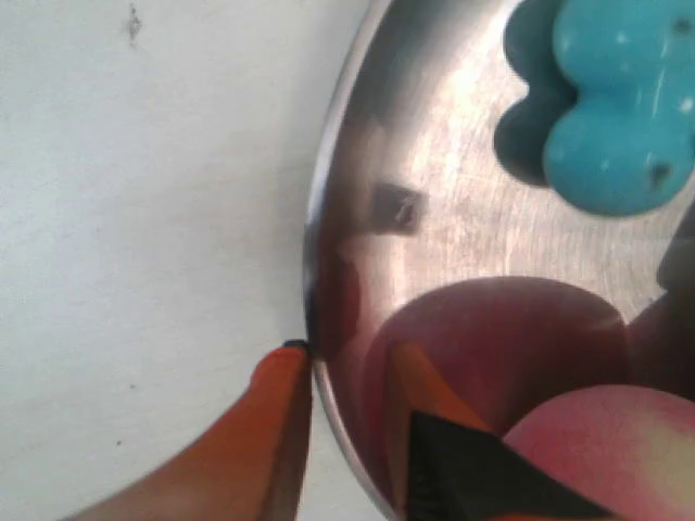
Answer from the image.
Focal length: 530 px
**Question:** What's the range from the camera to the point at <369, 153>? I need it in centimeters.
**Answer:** 12.8

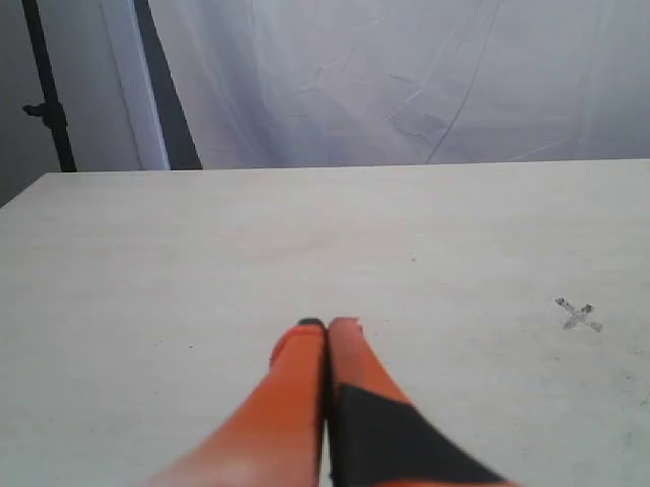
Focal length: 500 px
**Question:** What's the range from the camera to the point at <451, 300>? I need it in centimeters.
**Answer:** 43.8

